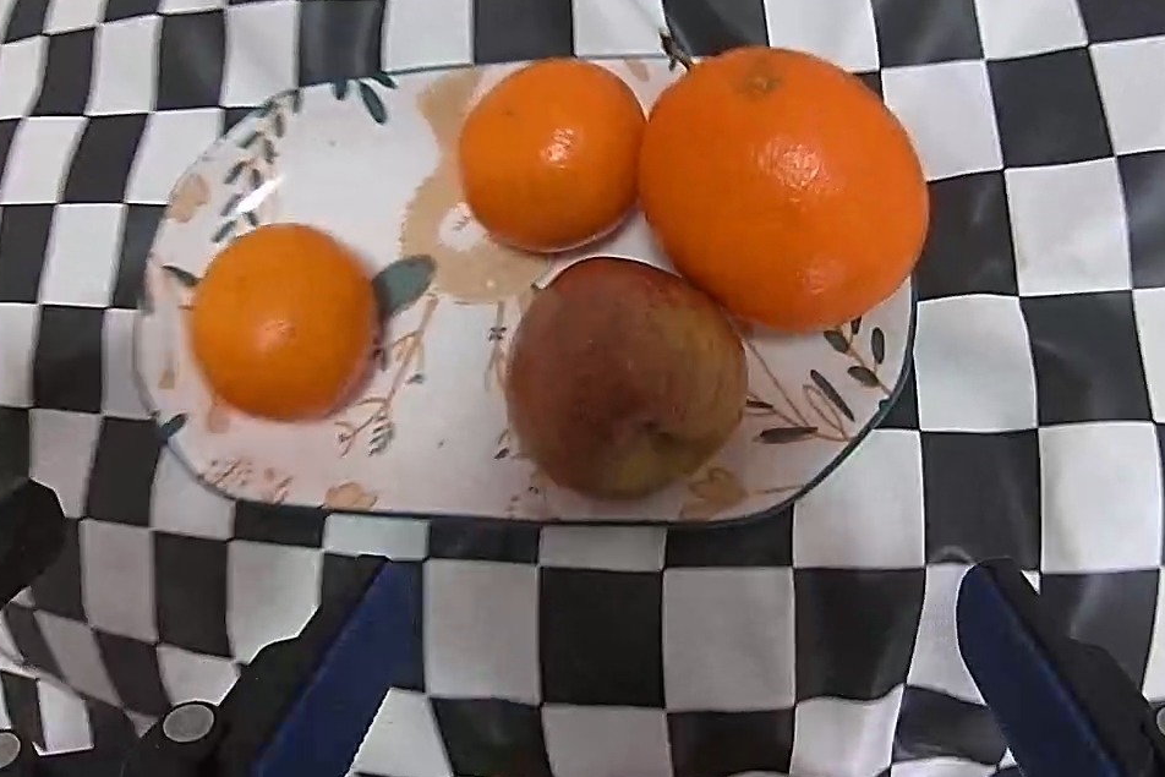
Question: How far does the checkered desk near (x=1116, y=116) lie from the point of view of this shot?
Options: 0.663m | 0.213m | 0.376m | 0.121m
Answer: 0.213m

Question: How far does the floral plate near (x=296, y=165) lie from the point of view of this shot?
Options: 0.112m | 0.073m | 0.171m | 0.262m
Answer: 0.262m

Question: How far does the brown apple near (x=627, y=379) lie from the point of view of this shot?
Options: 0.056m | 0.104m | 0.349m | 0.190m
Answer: 0.190m

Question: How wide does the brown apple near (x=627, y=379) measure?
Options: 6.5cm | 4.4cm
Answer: 6.5cm

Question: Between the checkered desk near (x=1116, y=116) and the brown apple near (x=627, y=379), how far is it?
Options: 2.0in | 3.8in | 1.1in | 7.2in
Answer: 7.2in

